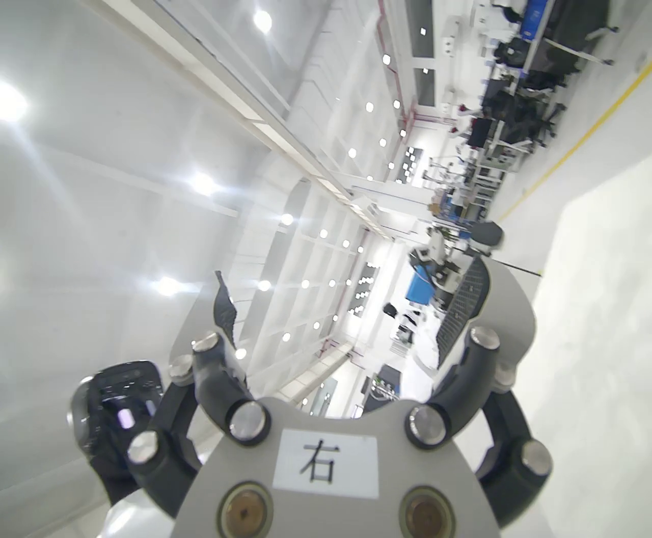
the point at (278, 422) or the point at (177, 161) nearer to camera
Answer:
the point at (278, 422)
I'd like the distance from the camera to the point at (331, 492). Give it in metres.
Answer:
0.06 m
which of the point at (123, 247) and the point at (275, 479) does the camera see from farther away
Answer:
the point at (123, 247)
